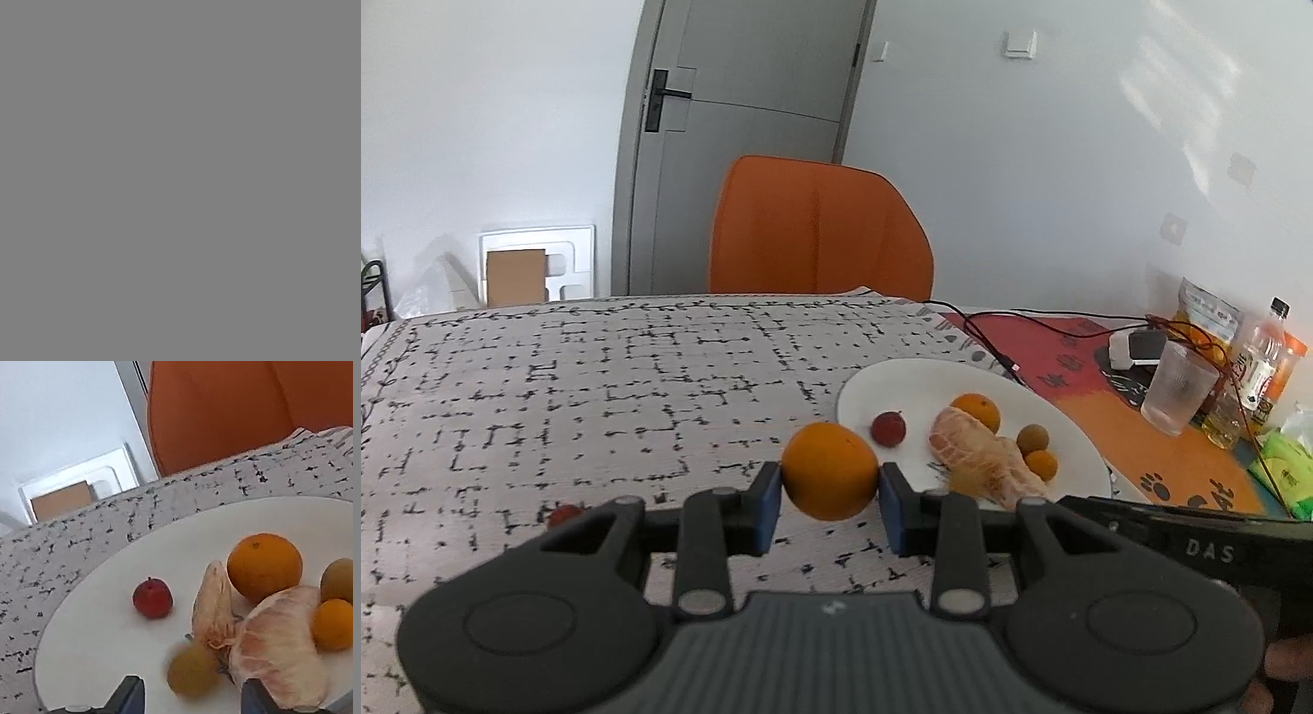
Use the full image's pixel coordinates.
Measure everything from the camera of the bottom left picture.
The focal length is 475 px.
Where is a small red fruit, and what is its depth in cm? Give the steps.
Position in the image: (153, 597)
Opposite edges: (145, 580), (159, 619)
Apparent size = sqrt((159 - 145)**2 + (619 - 580)**2) = 41 px
True size ~ 2.6 cm
Depth = focal length * true size / apparent size = 475 * 2.6 / 41 = 30.1 cm
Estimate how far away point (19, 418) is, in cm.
166.7
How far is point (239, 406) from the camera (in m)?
0.74
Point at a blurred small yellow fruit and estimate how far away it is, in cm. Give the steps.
Position in the image: (192, 673)
Opposite edges: (177, 696), (209, 650)
Apparent size = sqrt((209 - 177)**2 + (696 - 650)**2) = 56 px
True size ~ 2.8 cm
Depth = focal length * true size / apparent size = 475 * 2.8 / 56 = 23.8 cm
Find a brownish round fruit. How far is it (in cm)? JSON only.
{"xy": [345, 582], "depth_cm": 23.0}
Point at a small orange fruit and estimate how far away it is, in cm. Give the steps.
Position in the image: (335, 625)
Opposite edges: (333, 599), (339, 652)
Apparent size = sqrt((339 - 333)**2 + (652 - 599)**2) = 53 px
True size ~ 2.5 cm
Depth = focal length * true size / apparent size = 475 * 2.5 / 53 = 22.4 cm
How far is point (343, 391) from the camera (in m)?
0.74
